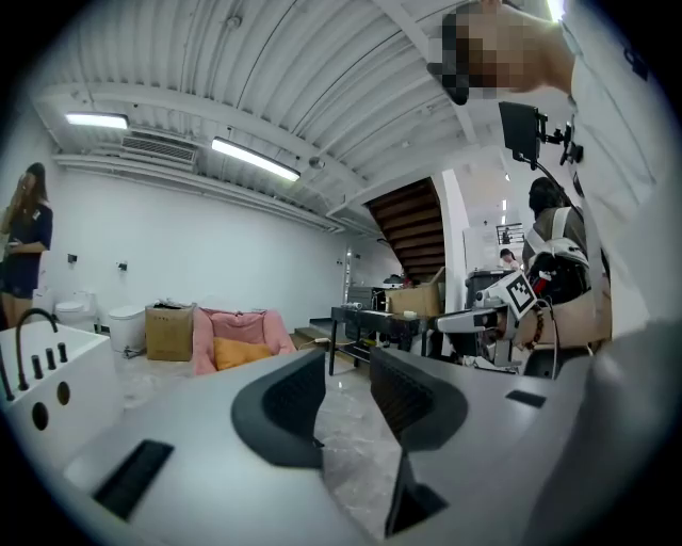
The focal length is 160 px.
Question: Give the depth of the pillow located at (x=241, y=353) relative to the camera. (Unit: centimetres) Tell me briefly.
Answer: 77 centimetres.

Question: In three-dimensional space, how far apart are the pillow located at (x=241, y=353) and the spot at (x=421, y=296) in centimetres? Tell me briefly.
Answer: roughly 163 centimetres

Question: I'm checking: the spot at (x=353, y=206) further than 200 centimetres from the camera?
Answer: yes

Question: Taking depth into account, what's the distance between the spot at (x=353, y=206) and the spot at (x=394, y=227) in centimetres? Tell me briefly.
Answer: roughly 93 centimetres

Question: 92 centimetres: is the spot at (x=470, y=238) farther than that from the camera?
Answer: yes

